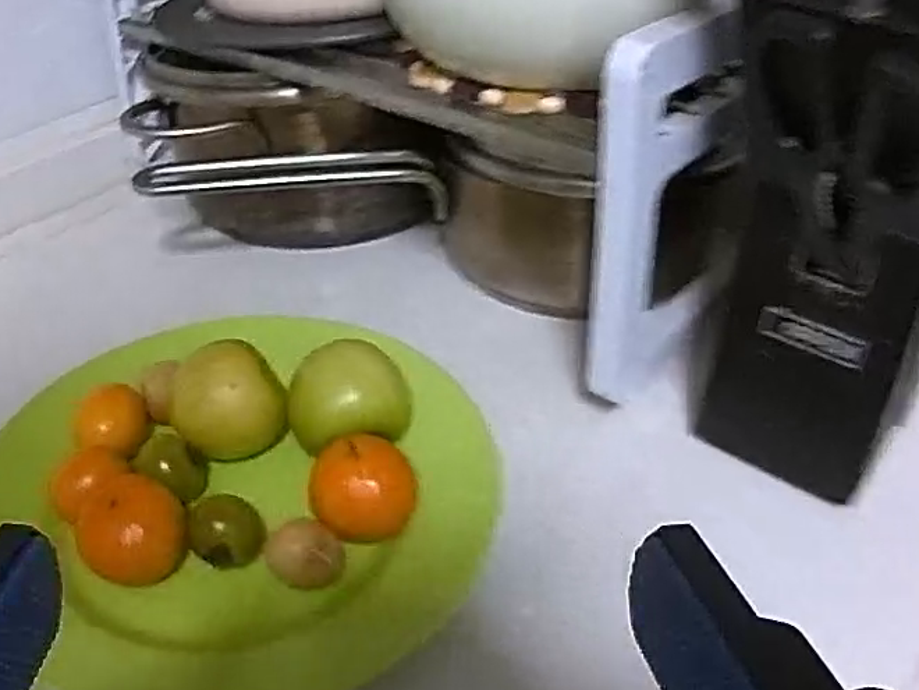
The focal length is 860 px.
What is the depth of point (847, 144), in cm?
23.7
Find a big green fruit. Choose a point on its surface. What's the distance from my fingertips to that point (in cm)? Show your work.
Where the fingertips would meet: at (354, 528), depth ≈ 12.9 cm
Big green fruit: at (351, 388), depth ≈ 33.2 cm
Forward = object depth - fingertip depth = 33.2 - 12.9 = 20.3 cm
Right of the fingertips ≈ 0.0 cm
Down from the fingertips ≈ 0.1 cm
Distance = √(forward² + right² + down²) = √(20.3² + 0.0² + 0.1²) = 20.3 cm
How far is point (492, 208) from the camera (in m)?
0.420
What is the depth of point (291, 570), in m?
0.290
